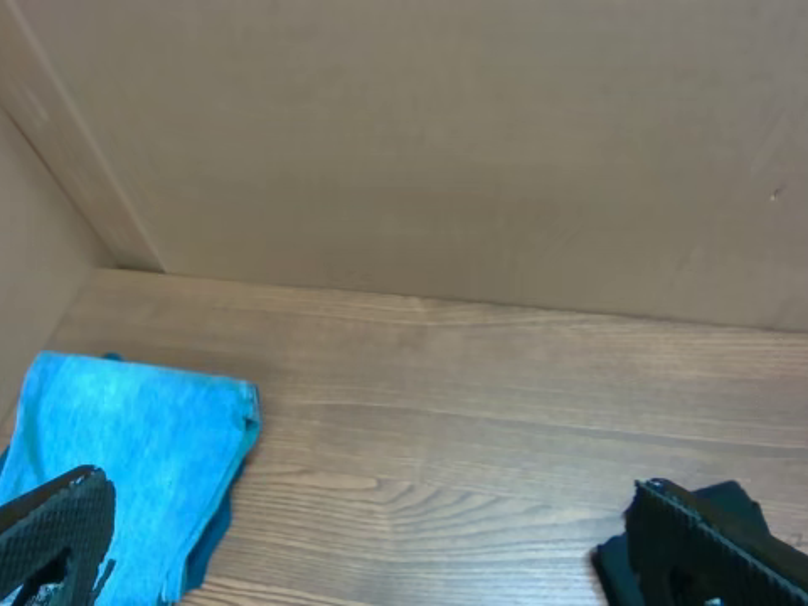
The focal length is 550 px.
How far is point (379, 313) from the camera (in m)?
0.739
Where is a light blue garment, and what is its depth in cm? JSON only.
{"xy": [147, 421], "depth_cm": 56.0}
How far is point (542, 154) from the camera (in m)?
0.531
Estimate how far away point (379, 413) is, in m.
0.655
